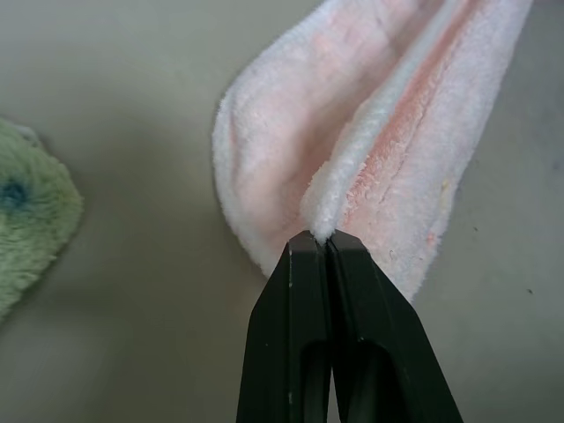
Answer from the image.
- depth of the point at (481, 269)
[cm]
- Its depth is about 18.0 cm.
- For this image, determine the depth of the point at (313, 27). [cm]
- Somewhere near 19.6 cm.
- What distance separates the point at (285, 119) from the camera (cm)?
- 17.1 cm from the camera.
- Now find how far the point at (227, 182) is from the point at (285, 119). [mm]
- Around 44 mm, point to point.
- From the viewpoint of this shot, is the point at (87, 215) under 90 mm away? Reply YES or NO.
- NO
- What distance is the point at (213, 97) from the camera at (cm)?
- About 17.0 cm.
